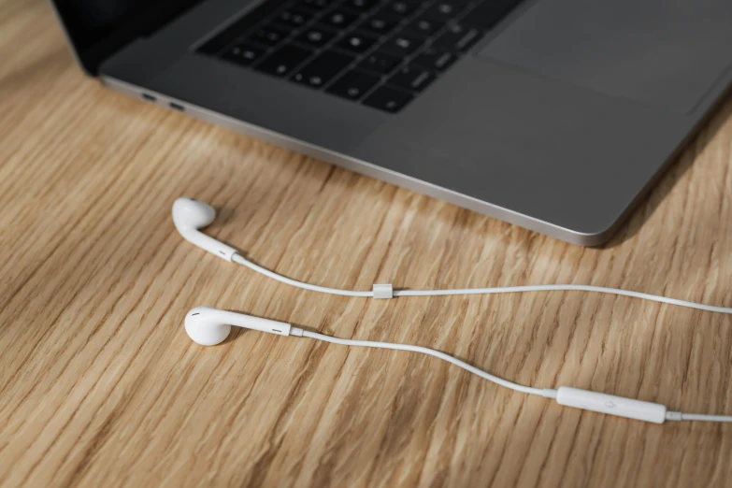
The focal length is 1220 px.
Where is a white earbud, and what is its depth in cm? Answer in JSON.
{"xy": [222, 322], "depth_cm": 41.7}
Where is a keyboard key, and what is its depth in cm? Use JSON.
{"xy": [322, 69], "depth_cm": 50.7}
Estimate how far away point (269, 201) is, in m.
0.477
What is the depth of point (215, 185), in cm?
48.7
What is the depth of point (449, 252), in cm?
45.0
